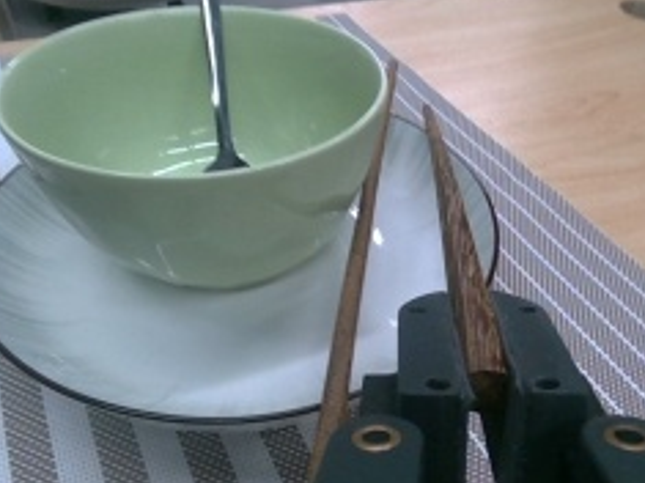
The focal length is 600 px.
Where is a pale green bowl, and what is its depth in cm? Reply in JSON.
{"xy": [100, 108], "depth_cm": 21.6}
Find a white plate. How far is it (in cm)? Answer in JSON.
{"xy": [168, 355], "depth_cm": 19.5}
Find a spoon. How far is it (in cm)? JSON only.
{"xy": [226, 152], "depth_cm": 22.7}
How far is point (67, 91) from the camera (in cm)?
20.3
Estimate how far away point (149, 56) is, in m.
0.226
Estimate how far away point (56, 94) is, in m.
0.199
